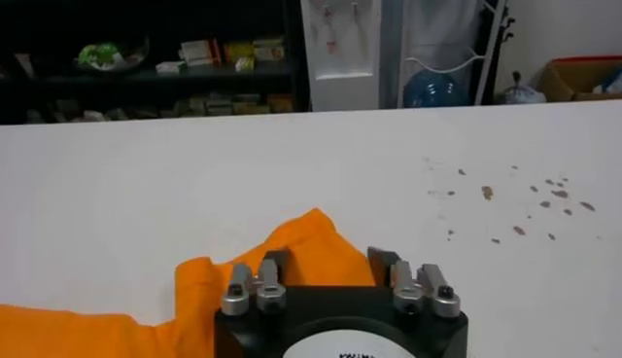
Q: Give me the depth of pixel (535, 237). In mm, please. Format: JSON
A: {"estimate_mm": 227}
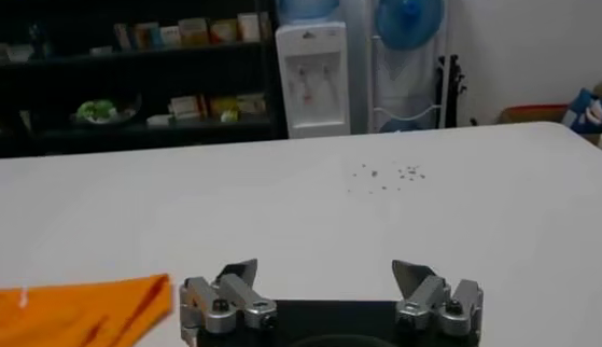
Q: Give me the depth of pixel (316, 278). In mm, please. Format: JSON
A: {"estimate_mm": 357}
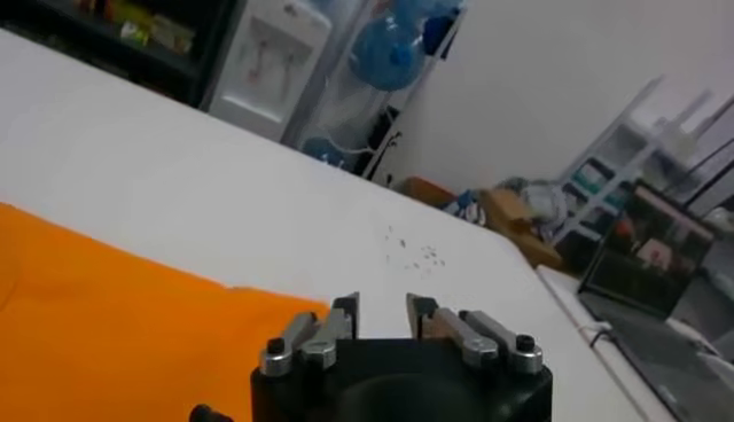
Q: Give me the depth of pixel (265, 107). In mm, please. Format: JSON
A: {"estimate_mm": 1511}
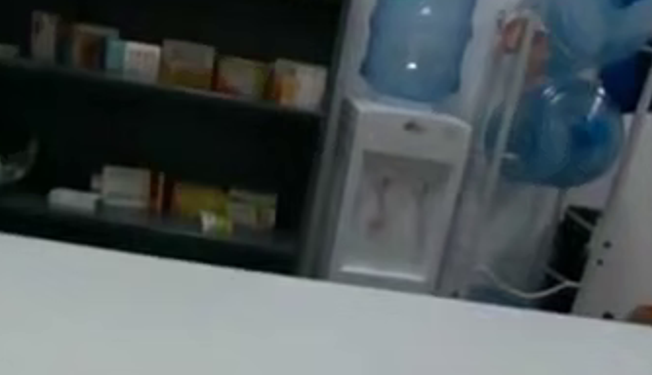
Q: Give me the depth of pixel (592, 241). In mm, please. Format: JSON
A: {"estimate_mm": 1845}
